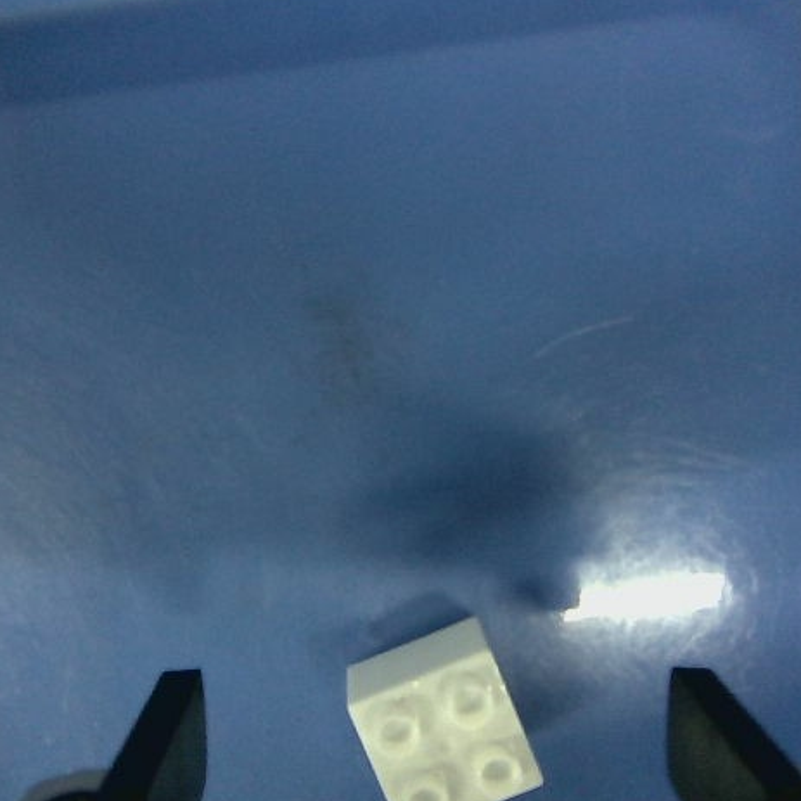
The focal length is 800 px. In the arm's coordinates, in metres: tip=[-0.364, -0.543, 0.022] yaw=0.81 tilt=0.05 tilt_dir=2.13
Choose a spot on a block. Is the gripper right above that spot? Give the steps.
Block: at (429, 704)
Where the gripper would land: (438, 673)
Gap right in the image ≈ -0.002 m
Gap up in the image ≈ -0.007 m
Image right, in the arm's axes = (cos(yaw), sin(yaw)) = (cos(0.81), sin(0.81)) = (0.689, 0.724)
Image up, in the arm's axes = (-sin(yaw), cos(yaw)) = (-0.724, 0.689)
Move = gap right · image right + gap up · image up = -0.002 · (0.689, 0.724) + (-0.007) · (-0.724, 0.689) = (0.004, -0.006) m
Goal = tip + move = (-0.364, -0.543) + (0.004, -0.006) = (-0.360, -0.549) m
Distance to move = √(0.004² + (-0.006)²) = 0.007 m
Lined up (within 0.02 m)? 0.007 < 0.02, so yes
